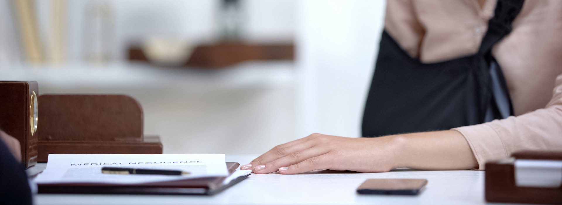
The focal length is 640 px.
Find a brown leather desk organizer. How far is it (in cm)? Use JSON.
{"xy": [92, 126], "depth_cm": 113.2}
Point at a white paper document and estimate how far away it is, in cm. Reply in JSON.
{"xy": [159, 162], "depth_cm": 94.1}
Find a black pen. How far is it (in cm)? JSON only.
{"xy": [141, 171], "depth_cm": 85.6}
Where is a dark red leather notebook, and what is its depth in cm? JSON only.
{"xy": [152, 187], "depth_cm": 79.6}
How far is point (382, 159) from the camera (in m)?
1.03
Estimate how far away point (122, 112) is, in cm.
113.2
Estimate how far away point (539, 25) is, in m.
1.30
